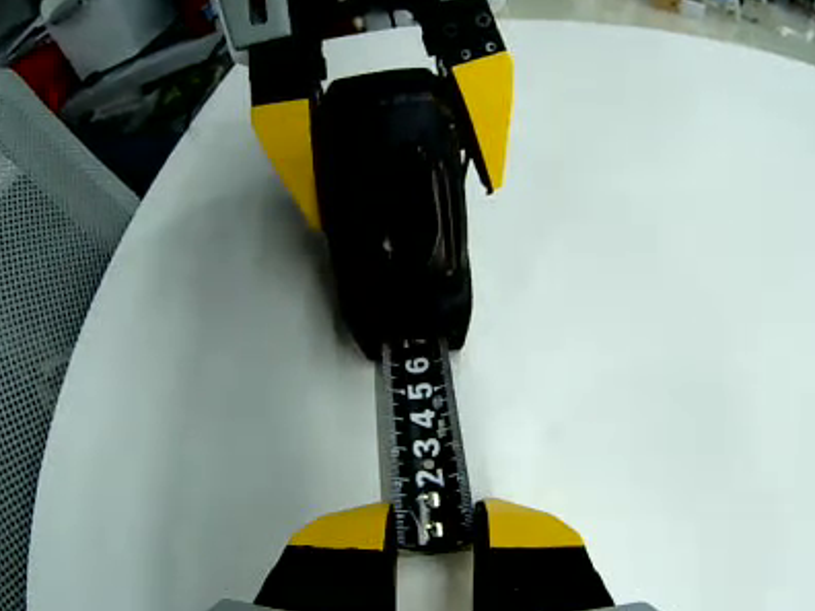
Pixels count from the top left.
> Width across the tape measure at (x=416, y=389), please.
Somewhere near 2.2 cm.
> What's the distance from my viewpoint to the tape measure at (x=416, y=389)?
13.7 cm from the camera.
